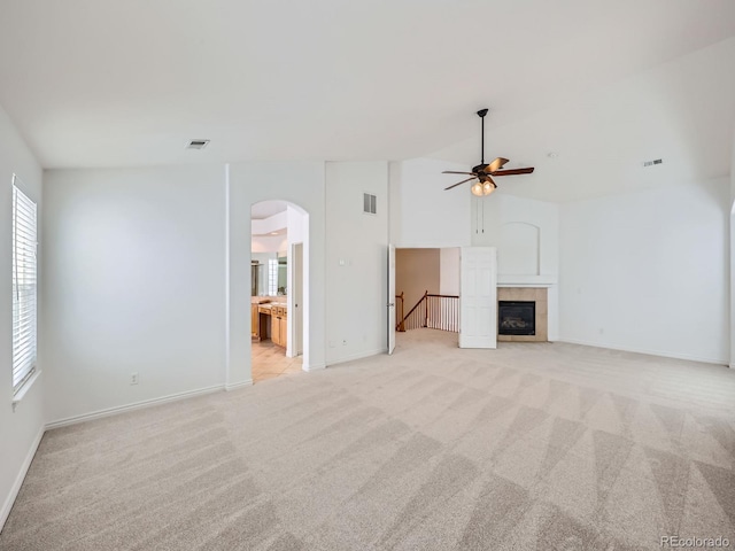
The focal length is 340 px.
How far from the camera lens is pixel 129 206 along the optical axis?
3830 millimetres

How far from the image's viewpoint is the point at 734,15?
252 centimetres

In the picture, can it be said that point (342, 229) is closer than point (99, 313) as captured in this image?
No

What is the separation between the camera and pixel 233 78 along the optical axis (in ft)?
7.67

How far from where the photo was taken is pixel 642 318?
21.5 feet

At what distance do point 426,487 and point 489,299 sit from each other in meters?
5.23

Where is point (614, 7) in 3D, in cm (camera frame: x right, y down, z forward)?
(170, -184, 233)

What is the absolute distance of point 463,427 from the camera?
3.39m

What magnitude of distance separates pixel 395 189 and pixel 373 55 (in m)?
4.41

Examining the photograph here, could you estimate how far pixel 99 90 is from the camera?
7.08 feet

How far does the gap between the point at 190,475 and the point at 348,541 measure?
4.66 feet

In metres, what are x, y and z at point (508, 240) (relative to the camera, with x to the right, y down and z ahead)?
(3.24, -0.81, 7.81)

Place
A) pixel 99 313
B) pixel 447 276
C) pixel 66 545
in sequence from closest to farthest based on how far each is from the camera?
pixel 66 545, pixel 99 313, pixel 447 276

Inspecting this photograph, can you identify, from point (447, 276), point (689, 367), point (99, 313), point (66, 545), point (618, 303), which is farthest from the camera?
point (447, 276)

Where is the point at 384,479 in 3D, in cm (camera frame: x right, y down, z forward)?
(12, 153, 254)

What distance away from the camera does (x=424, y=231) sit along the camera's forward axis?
22.9 feet

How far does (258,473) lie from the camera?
2654 millimetres

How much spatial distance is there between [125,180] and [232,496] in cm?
347

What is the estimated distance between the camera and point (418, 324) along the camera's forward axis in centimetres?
1020

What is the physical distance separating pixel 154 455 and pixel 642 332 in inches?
316

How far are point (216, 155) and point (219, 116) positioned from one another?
1.23m

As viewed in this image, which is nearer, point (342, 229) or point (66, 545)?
point (66, 545)

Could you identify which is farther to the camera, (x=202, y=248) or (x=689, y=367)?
(x=689, y=367)
